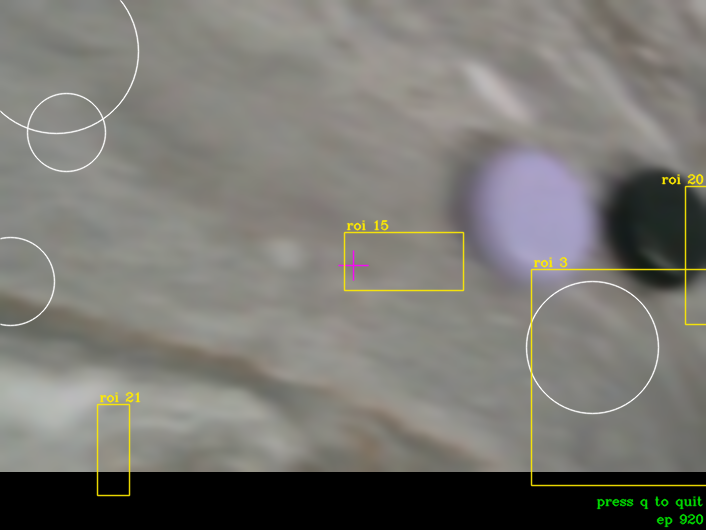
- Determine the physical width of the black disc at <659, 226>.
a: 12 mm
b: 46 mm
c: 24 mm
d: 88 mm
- b: 46 mm
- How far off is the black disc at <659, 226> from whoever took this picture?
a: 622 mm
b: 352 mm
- b: 352 mm
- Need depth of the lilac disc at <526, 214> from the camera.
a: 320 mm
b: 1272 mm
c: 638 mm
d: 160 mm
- a: 320 mm
